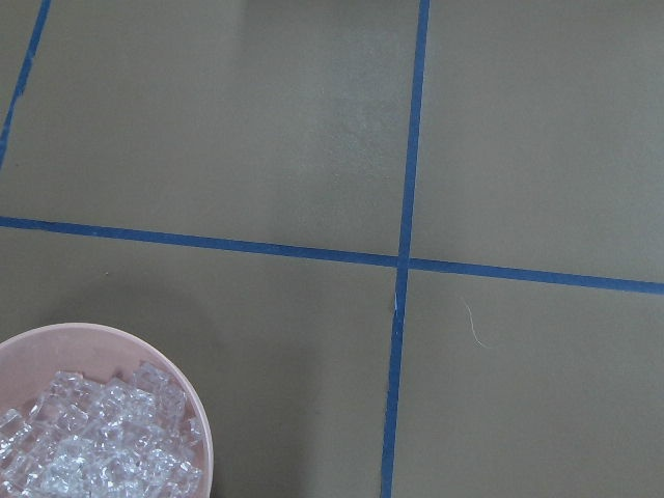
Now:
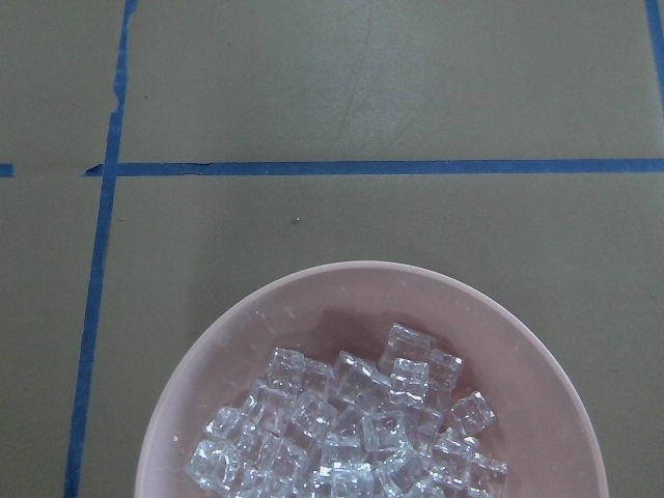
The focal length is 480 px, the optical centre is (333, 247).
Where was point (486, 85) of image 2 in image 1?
[272, 184]
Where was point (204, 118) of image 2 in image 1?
[57, 187]
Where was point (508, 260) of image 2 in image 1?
[260, 322]
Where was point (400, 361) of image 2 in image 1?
[137, 391]
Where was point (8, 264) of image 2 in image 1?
out of view
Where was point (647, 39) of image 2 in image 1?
[404, 161]
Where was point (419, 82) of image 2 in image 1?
[223, 176]
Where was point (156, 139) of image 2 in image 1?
[18, 199]
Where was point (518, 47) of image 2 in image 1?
[304, 157]
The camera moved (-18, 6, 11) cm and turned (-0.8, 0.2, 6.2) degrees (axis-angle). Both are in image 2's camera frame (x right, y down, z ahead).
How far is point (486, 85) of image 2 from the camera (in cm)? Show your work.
Match in image 1: (272, 184)
Lens distortion: small
Corrected for the turn = (272, 184) rotated by (0.8, -0.2, -6.2) degrees = (263, 184)
Disparity in x = 263 - 486 = -223 px
Pixels from centre = 263 - 333 = -70 px
Depth = (focal length · move right - pixels from centre · move ahead) / disparity = (480 · (-18) - (-70) · 11) / (-223) = (-8640 - (-770)) / (-223) = -7870 / (-223) = 35.3 cm
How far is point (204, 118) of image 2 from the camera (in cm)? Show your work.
Match in image 1: (57, 187)
Lens distortion: small
Corrected for the turn = (57, 187) rotated by (0.8, -0.2, -6.2) degrees = (49, 210)
Disparity in x = 49 - 204 = -155 px
Pixels from centre = 49 - 333 = -284 px
Depth = (focal length · move right - pixels from centre · move ahead) / disparity = (480 · (-18) - (-284) · 11) / (-155) = (-8640 - (-3124)) / (-155) = -5516 / (-155) = 35.6 cm
